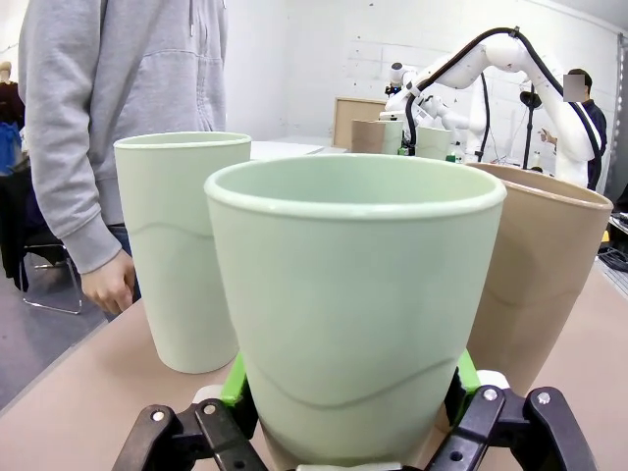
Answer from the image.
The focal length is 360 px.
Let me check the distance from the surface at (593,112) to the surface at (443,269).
3155 mm
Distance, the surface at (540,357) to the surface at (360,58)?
3826 mm
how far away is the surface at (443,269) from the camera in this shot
64 mm
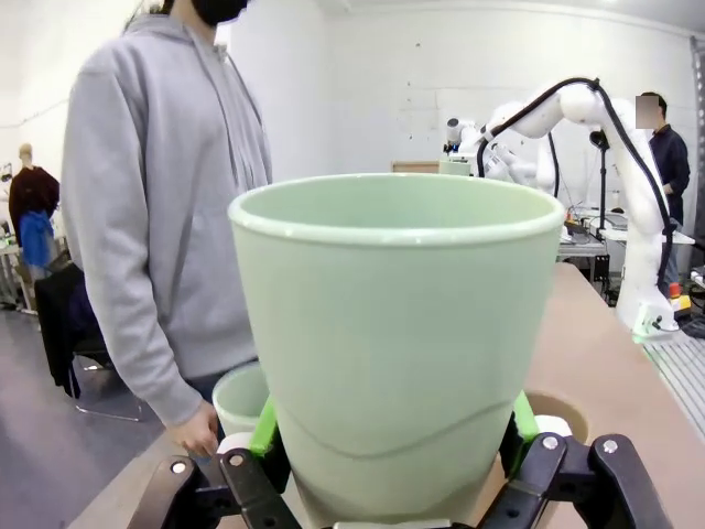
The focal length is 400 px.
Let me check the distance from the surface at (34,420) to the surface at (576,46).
5352 mm
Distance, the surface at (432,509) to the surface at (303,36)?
3473 mm
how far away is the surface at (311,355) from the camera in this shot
72 mm
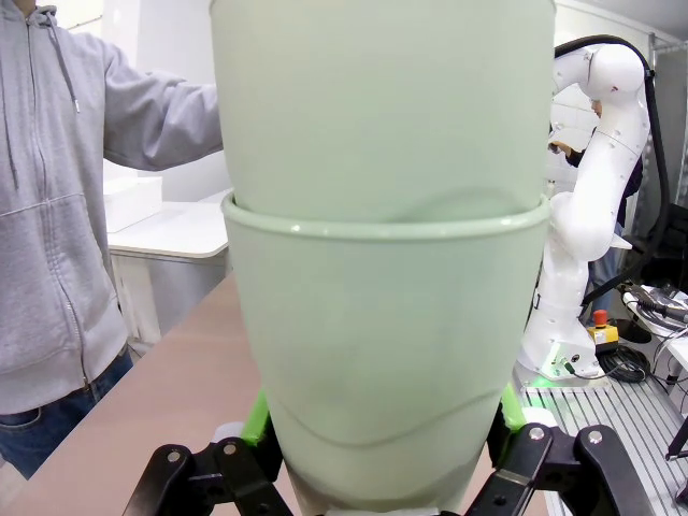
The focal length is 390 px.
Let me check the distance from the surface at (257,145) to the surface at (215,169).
2893 mm
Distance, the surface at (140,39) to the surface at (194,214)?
1093 mm
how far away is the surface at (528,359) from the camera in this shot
821 mm
